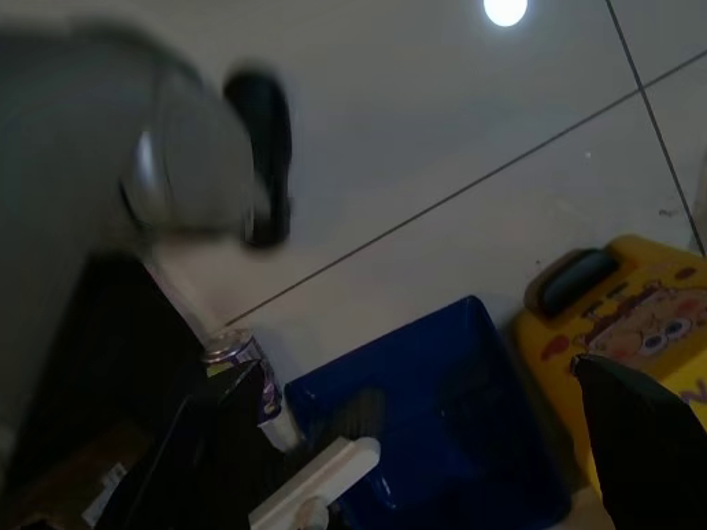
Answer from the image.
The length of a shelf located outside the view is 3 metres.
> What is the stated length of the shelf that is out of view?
The stated length of the shelf is 3 metres.
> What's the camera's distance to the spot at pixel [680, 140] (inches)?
Roughly 25.0 inches from the viewpoint.
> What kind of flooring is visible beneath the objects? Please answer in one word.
Tile
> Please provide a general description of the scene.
The dimly lit view shows a pale tiled floor with a blue open-topped object, a yellow case bearing a cartoon face, and a can near a white handle-like item. A blurry grey shape with a black end occupies the upper left, and dark gripper fingers appear at the lower edge.
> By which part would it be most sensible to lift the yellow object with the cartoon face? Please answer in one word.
Handle
